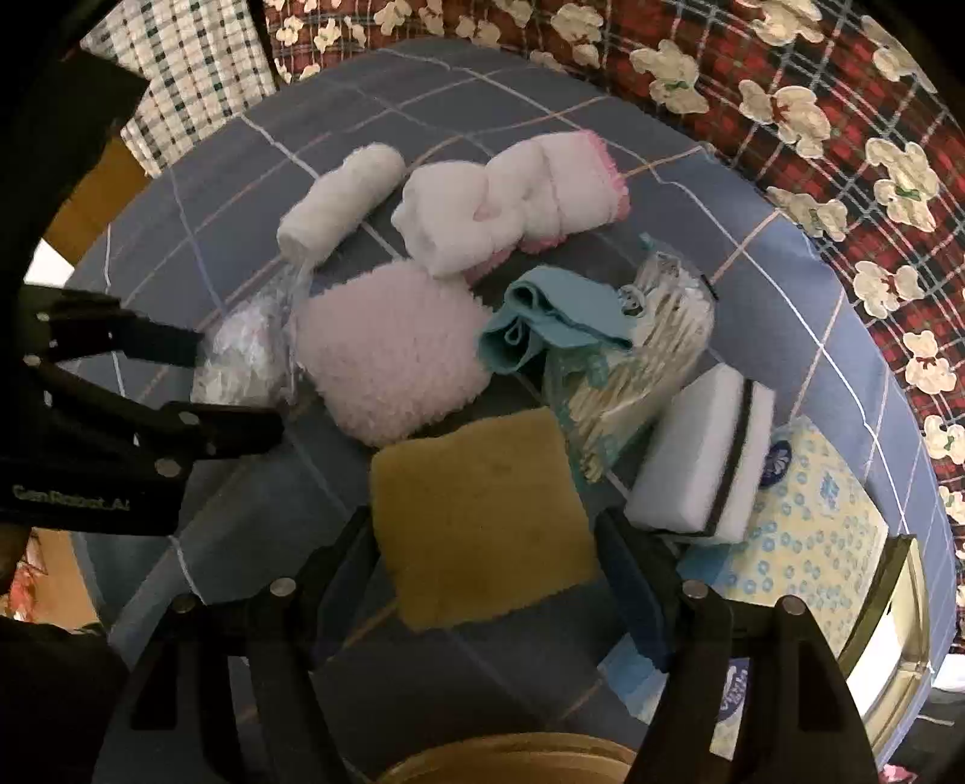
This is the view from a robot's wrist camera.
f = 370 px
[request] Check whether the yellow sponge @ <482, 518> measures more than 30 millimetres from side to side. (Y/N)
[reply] Y
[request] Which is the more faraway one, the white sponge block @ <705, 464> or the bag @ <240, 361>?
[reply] The bag is further.
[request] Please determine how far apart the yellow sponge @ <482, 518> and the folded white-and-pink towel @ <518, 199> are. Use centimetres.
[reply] roughly 12.5 centimetres
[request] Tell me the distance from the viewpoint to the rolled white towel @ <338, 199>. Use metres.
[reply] Its depth is about 0.155 metres.
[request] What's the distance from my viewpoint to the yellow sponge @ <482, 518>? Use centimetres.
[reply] Depth: 10.4 centimetres.
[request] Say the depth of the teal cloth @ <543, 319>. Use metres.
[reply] Its depth is about 0.111 metres.
